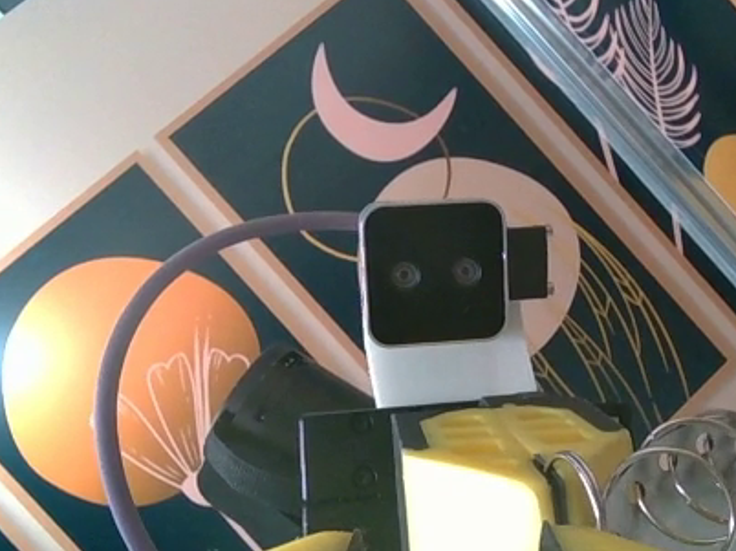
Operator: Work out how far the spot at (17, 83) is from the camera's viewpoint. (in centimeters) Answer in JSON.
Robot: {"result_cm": 80.5}
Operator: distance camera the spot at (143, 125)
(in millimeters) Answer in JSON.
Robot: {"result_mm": 808}
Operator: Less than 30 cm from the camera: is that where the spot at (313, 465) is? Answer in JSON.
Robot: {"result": true}
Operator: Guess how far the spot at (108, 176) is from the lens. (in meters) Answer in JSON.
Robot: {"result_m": 0.800}
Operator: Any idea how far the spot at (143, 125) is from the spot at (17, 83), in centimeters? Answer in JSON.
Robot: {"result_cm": 13.6}
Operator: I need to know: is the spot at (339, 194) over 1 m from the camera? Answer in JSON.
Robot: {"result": false}
